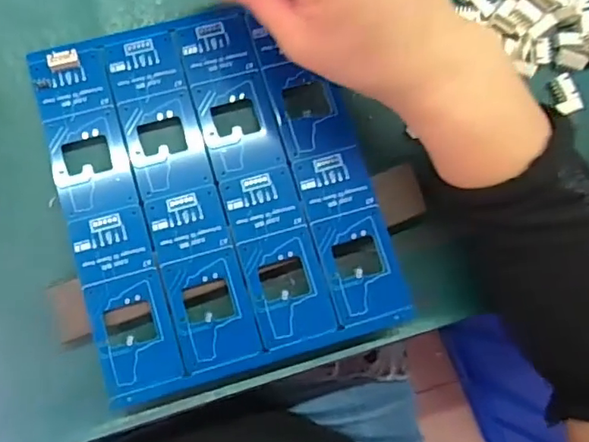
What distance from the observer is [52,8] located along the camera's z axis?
0.917 ft

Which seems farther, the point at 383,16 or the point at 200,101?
the point at 200,101

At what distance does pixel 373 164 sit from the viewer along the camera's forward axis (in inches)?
12.71

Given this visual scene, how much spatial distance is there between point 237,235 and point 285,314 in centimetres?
4.6

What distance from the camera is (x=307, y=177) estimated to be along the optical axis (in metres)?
0.293

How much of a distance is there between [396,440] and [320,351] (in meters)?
0.188

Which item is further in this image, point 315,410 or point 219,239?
point 315,410

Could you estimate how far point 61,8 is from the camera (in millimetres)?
281

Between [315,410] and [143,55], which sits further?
[315,410]

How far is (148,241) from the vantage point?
27.1 centimetres

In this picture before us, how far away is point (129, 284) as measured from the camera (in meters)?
0.266

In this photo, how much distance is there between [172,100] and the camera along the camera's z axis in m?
0.284

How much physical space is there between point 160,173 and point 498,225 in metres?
0.170

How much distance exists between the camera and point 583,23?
34.9 cm

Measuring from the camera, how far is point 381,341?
31.4 cm

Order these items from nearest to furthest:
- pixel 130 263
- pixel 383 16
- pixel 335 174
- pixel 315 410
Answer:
pixel 383 16, pixel 130 263, pixel 335 174, pixel 315 410

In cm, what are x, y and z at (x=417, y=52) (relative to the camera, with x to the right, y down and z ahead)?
(5.0, -7.1, 23.8)

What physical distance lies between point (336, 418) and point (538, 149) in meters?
0.247

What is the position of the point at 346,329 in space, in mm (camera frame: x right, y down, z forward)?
(24, 55, 288)

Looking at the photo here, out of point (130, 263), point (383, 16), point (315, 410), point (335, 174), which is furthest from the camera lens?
point (315, 410)

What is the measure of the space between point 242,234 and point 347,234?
55 millimetres

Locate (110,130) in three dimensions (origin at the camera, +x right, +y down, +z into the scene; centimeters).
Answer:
(-9.8, -4.8, 27.5)

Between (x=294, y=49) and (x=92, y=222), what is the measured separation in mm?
131
